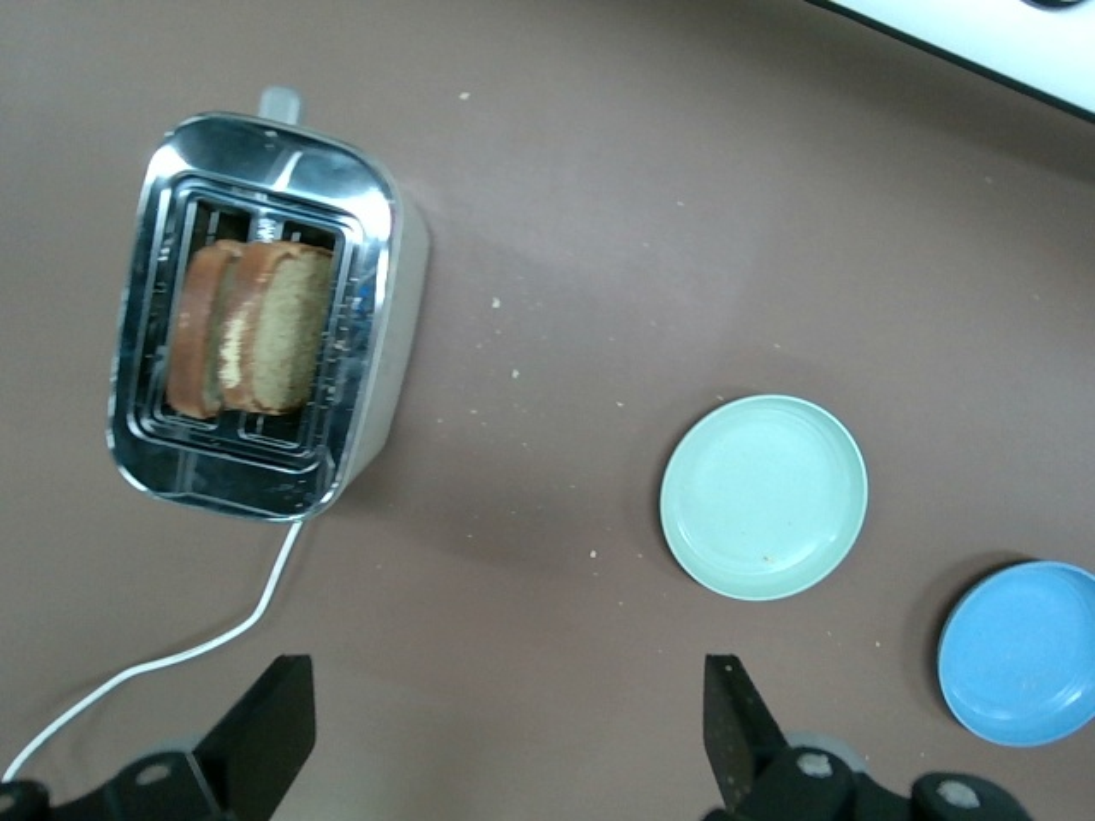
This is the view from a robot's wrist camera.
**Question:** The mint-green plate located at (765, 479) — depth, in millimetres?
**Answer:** around 629 mm

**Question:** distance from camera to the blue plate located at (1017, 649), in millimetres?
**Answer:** around 679 mm

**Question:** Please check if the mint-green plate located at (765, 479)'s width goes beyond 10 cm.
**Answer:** yes

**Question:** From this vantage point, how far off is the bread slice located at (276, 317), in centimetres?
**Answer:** around 38.8 cm

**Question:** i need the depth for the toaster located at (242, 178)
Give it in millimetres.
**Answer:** around 391 mm

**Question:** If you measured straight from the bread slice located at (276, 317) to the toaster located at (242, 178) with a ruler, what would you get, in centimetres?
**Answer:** around 8.6 cm

